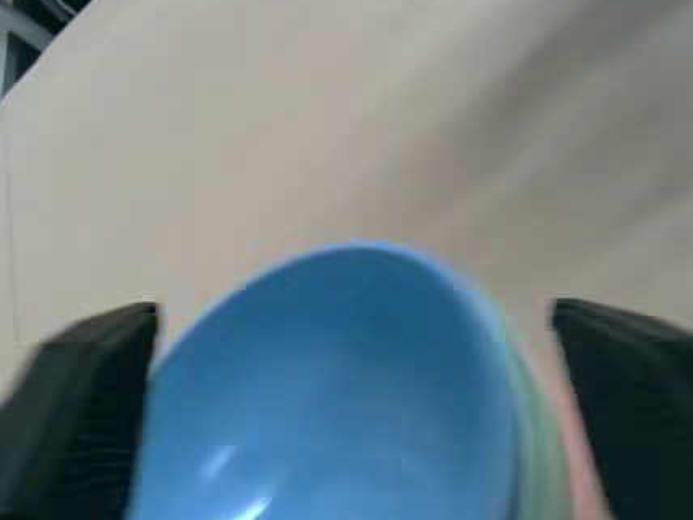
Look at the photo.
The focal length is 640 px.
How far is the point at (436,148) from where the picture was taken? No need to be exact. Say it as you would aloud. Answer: twenty-nine centimetres
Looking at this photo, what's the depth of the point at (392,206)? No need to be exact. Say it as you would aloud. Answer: twenty-nine centimetres
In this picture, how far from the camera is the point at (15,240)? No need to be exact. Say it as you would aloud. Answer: fifty-one centimetres
